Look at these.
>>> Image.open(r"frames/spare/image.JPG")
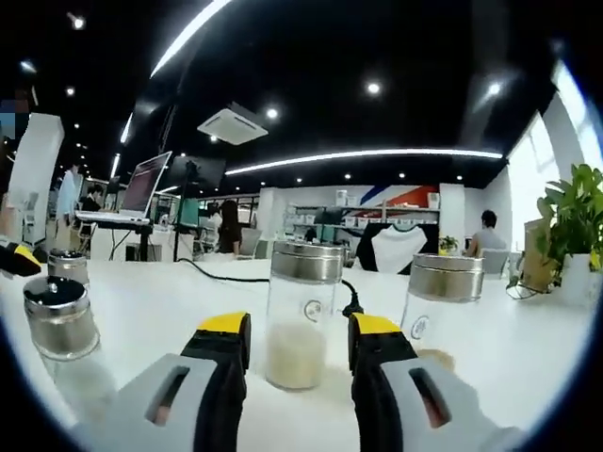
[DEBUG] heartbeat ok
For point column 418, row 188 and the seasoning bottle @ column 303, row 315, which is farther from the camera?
point column 418, row 188
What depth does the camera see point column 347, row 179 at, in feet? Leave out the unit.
18.1
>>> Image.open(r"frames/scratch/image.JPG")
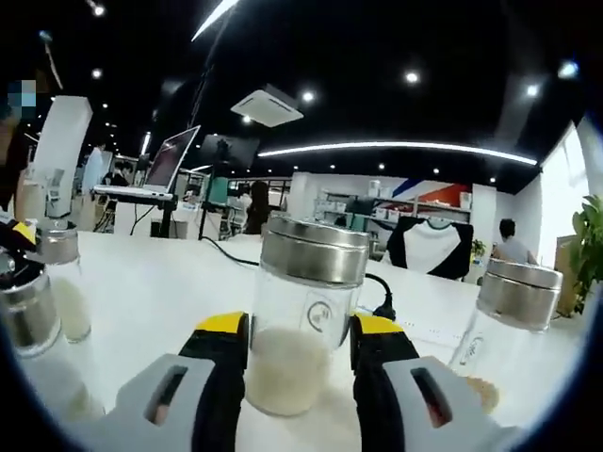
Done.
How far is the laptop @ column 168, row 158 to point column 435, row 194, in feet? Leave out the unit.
17.4
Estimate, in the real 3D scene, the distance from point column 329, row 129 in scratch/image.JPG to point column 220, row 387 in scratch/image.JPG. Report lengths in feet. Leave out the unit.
14.5
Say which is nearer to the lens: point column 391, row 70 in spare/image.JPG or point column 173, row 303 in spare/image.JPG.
point column 173, row 303 in spare/image.JPG
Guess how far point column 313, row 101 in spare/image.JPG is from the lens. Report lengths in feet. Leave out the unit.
8.7
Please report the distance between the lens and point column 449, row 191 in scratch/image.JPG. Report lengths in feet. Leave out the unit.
12.7
